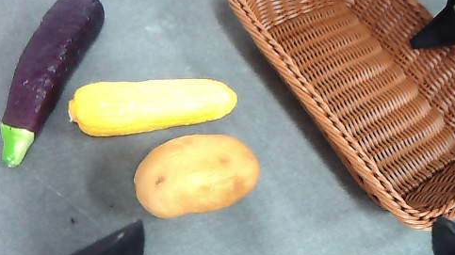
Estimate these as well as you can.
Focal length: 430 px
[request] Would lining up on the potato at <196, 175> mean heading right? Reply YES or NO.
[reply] NO
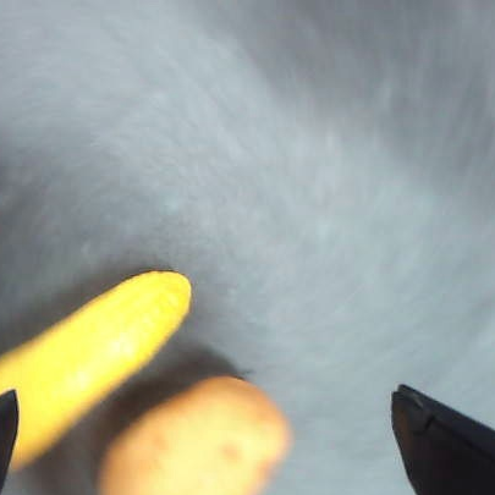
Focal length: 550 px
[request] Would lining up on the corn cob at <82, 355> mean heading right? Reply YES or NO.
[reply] NO
